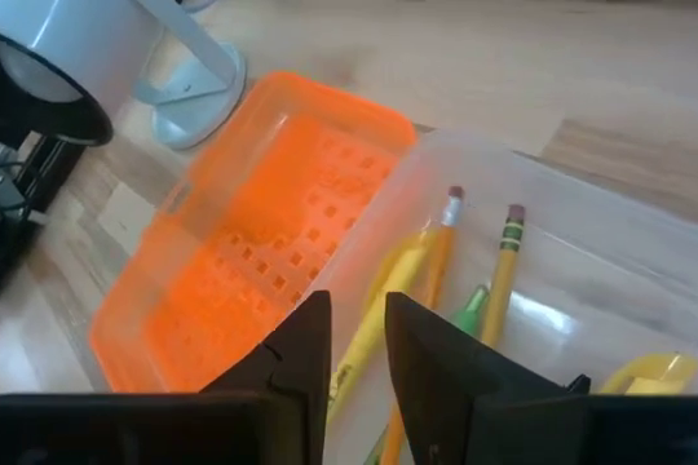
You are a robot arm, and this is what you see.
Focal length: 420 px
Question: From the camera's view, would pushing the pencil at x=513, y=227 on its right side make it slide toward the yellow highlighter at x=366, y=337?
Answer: Yes

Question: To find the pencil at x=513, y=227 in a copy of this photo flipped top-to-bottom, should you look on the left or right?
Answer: Right

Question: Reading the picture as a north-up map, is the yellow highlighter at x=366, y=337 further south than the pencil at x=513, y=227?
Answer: Yes

